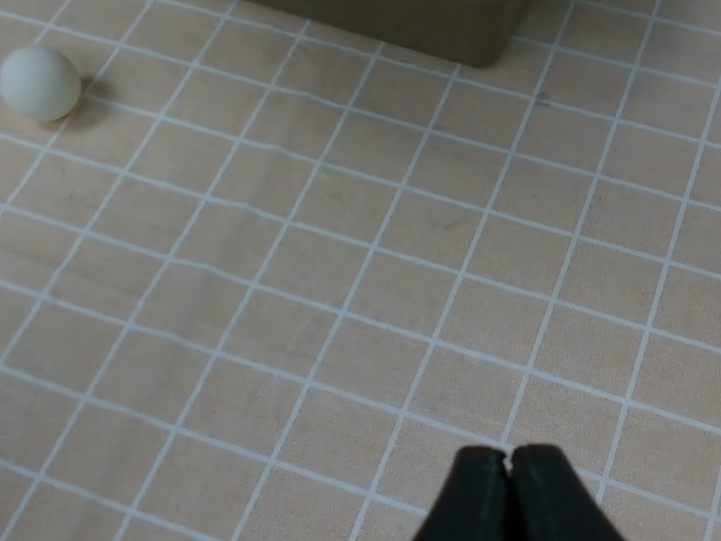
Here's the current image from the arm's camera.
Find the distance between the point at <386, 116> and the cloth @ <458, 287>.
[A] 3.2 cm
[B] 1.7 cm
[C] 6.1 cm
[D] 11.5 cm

D

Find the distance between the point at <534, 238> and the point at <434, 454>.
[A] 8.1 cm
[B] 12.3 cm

B

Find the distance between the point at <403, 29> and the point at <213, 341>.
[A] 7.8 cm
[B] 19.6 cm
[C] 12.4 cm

B

